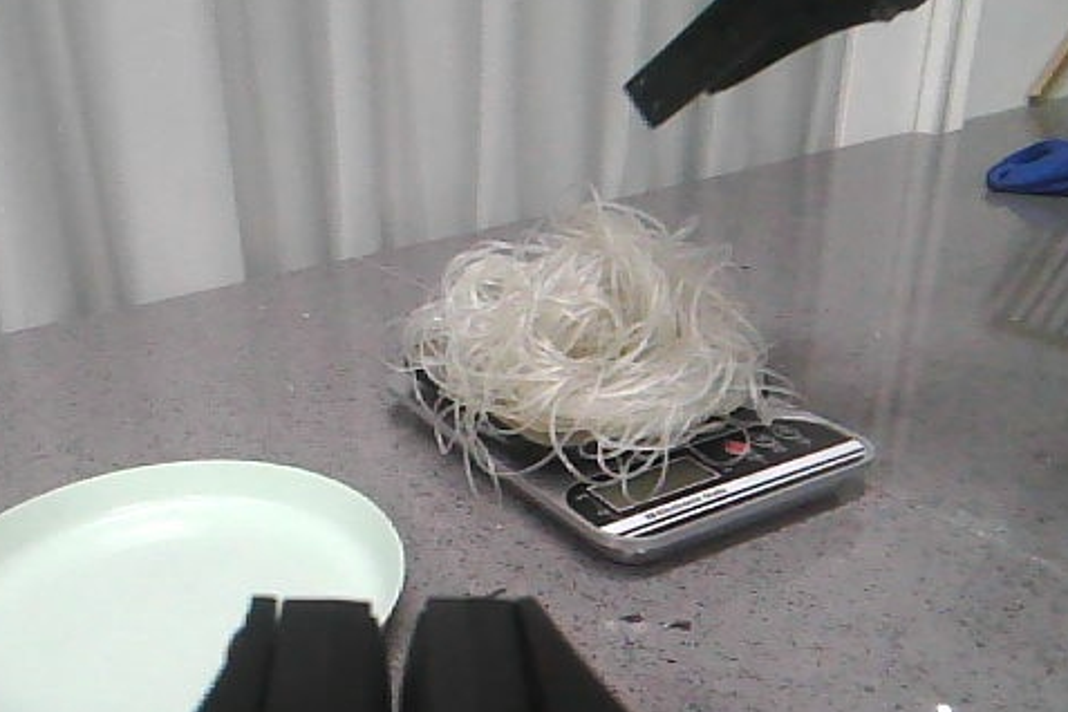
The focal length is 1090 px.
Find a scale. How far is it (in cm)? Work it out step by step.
Pixel: (753, 469)
Edge pixels: (532, 501), (858, 471)
Apparent size = sqrt((858 - 532)**2 + (501 - 471)**2) = 327 px
True size ~ 14.1 cm
Depth = focal length * true size / apparent size = 1090 * 14.1 / 327 = 47.0 cm
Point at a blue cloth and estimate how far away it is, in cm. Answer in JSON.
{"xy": [1053, 166], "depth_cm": 92.1}
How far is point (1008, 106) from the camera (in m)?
1.209
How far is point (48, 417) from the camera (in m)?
0.616
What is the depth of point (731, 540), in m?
0.458
